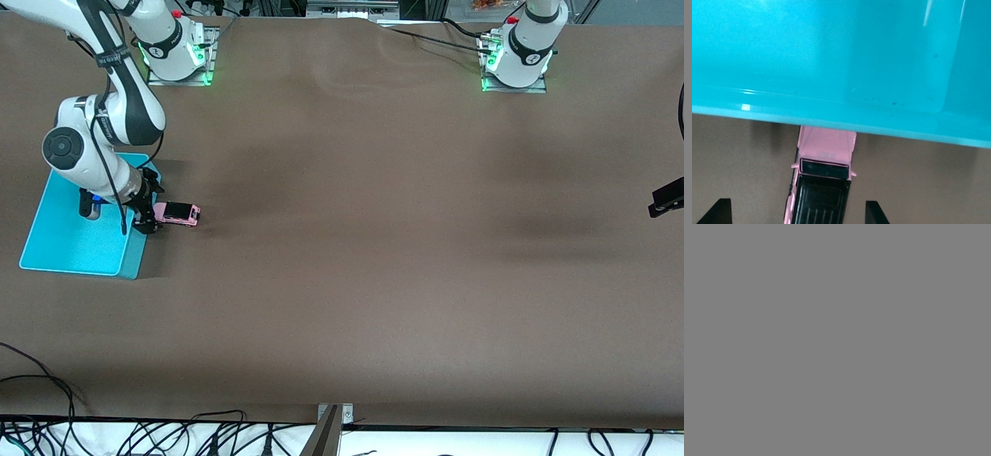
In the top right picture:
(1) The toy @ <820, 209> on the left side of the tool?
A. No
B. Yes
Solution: A
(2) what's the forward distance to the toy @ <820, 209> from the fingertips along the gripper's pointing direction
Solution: 11 millimetres.
